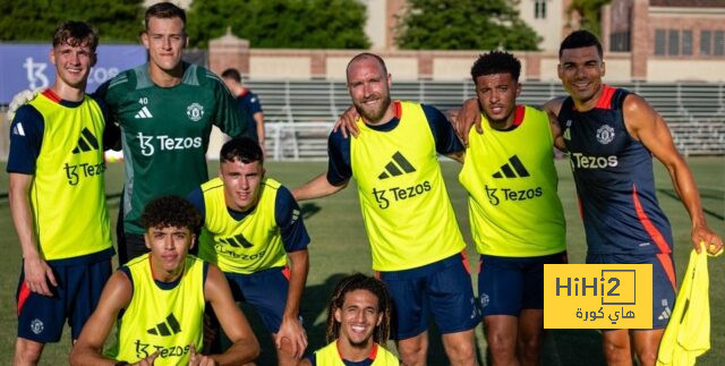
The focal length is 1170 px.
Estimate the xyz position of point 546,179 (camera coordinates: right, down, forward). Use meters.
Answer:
(1.12, -0.02, 7.11)

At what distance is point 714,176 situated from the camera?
89.3 ft

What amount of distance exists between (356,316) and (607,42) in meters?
66.8

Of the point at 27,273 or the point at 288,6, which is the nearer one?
the point at 27,273

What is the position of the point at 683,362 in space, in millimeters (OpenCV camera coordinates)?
(1771, 987, 6453)

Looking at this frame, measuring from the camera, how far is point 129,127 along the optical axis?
712 cm

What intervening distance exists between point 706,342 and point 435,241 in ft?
5.26

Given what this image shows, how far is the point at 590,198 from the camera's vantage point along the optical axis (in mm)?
6910

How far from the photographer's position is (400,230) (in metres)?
6.75

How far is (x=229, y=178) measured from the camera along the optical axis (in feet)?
22.3

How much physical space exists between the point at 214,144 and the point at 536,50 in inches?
1675

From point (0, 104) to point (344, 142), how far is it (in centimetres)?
2887

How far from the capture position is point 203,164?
7301mm

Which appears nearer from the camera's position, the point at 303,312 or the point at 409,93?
the point at 303,312

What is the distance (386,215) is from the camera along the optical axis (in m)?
6.79

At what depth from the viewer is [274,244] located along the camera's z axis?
7391 millimetres

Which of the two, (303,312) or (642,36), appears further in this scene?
(642,36)

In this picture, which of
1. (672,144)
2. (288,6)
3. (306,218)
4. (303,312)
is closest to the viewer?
(672,144)

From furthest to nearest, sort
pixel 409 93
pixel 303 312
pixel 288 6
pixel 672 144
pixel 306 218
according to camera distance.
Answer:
1. pixel 288 6
2. pixel 409 93
3. pixel 306 218
4. pixel 303 312
5. pixel 672 144

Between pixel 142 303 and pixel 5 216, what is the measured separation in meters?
12.9

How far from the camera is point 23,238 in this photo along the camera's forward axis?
660 cm

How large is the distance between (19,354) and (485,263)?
2.84 metres

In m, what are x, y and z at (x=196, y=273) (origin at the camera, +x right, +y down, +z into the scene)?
(-0.90, 0.49, 6.34)
